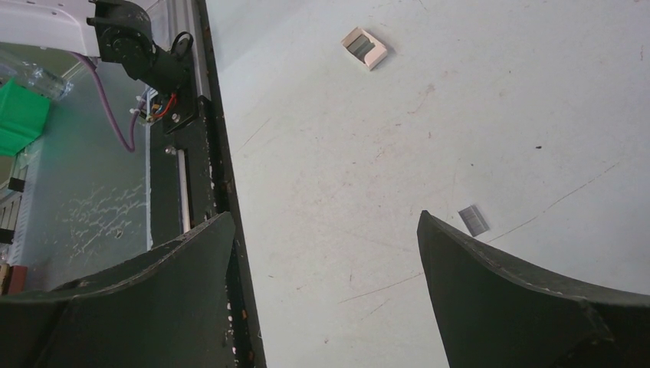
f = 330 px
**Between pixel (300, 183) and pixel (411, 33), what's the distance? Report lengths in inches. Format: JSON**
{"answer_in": 8.8}

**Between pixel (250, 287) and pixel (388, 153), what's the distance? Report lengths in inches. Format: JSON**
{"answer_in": 8.6}

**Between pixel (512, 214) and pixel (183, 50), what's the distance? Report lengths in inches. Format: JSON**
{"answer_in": 22.8}

